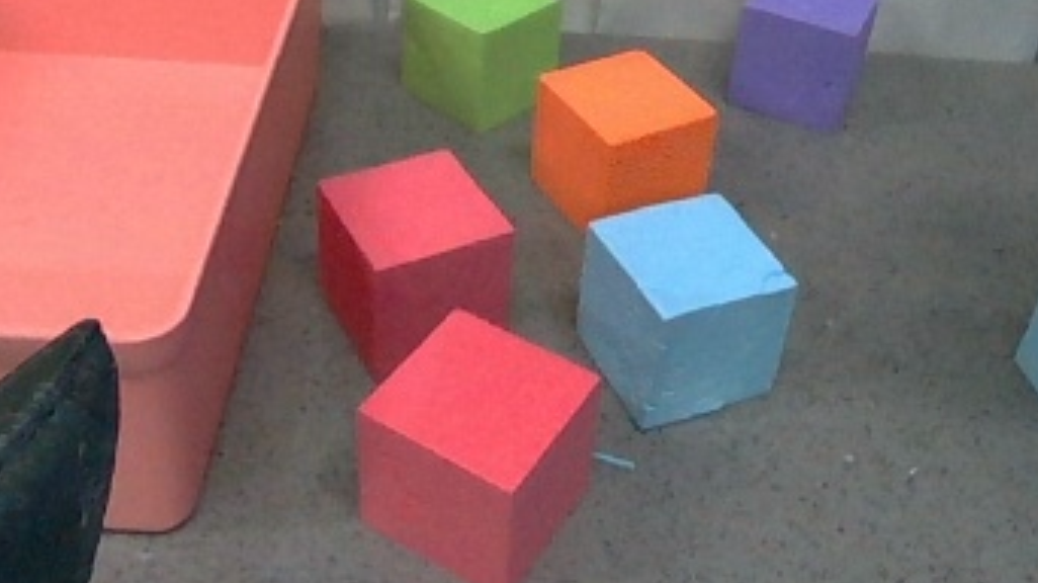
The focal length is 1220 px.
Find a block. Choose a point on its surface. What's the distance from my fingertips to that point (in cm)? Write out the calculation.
Where the fingertips would meet: at (624, 368), depth ≈ 10.2 cm
Block: at (481, 432), depth ≈ 38.5 cm
Forward = object depth − fingertip depth = 38.5 − 10.2 = 28.3 cm
Right of the fingertips ≈ -1.7 cm
Down from the fingertips ≈ 7.2 cm
Straight-line distance = √(forward² + right² + down²) = √(28.3² + (-1.7)² + 7.2²) = 29.3 cm
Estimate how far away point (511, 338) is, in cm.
42.1
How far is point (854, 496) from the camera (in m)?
0.448
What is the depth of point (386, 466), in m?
0.396
